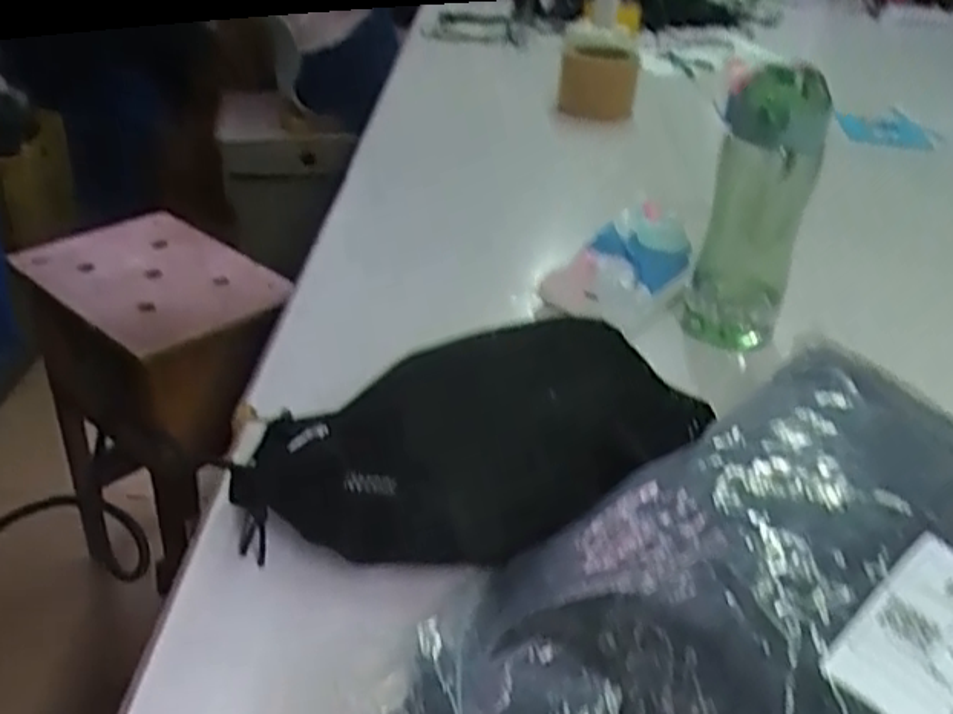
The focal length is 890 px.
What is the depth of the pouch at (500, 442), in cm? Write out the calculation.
Edges: (241, 554), (652, 368)
Physical span ~ 25.4 cm
Apparent span = sqrt((652 - 241)**2 + (554 - 368)**2) = 451 px
Depth = focal length * physical span / apparent span = 890 * 25.4 / 451 = 50.1 cm
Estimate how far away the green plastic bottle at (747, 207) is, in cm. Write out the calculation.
Edges: (789, 64), (727, 350)
Physical span ~ 21.9 cm
Apparent span = sqrt((789 - 727)**2 + (350 - 64)**2) = 293 px
Depth = focal length * physical span / apparent span = 890 * 21.9 / 293 = 66.5 cm
